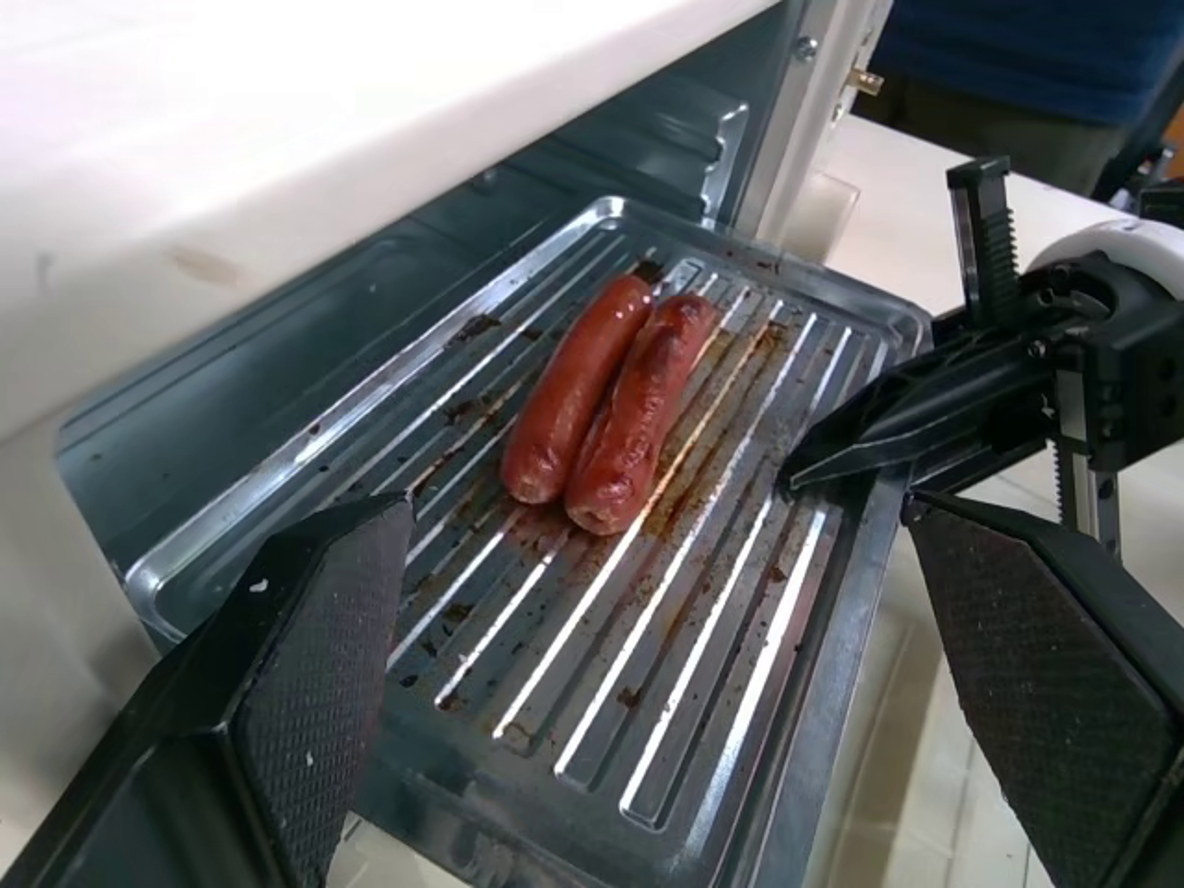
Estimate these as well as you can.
Question: Camera-frame coordinates of the red sausage (x right, y down, z forward), in cm?
Answer: 0.5, 0.9, 18.2

